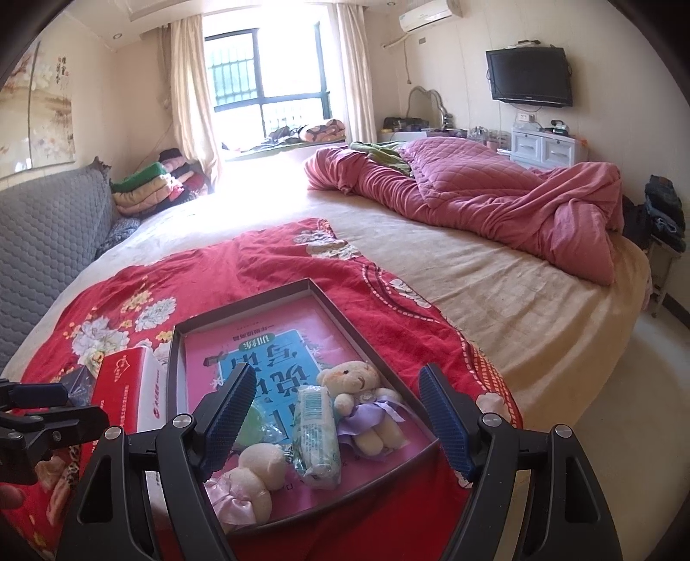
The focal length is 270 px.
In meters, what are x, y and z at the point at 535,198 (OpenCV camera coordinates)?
(0.458, -0.227, 0.470)

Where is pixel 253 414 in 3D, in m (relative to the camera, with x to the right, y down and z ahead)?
(-0.078, 0.107, 0.214)

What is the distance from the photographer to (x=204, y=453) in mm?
64

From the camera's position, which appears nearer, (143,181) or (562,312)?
(562,312)

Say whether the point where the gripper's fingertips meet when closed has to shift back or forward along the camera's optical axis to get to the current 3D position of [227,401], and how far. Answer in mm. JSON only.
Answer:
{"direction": "back", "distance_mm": 43}

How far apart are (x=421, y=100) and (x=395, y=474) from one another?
12.133 feet

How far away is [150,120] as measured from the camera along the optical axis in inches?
69.88

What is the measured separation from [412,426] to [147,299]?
0.59 metres

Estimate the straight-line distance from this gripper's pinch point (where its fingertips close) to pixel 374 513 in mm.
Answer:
136

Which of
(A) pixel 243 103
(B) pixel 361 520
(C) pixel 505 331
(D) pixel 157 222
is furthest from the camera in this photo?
(A) pixel 243 103

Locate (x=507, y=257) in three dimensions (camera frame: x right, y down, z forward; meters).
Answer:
(0.337, -0.076, 0.456)

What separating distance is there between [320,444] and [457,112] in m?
3.02

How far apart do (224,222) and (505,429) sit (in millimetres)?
1011

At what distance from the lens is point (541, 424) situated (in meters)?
0.20

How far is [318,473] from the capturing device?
147 millimetres

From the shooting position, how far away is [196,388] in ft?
0.91

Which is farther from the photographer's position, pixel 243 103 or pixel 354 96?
pixel 243 103

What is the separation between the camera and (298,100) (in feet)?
9.62

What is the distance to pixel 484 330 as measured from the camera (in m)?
0.31

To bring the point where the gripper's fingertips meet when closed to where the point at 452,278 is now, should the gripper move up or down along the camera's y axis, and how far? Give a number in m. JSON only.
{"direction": "up", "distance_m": 0.065}

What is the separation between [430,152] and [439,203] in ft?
1.36

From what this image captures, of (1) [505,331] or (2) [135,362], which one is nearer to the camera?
(2) [135,362]

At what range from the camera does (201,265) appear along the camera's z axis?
0.59 meters

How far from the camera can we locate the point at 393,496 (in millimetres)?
164

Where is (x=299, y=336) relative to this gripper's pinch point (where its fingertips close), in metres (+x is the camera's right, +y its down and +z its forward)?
(-0.053, 0.016, 0.212)

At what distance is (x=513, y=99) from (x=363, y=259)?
218.3cm

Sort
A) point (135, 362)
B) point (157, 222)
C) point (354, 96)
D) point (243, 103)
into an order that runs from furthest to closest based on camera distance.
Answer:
point (243, 103)
point (354, 96)
point (157, 222)
point (135, 362)
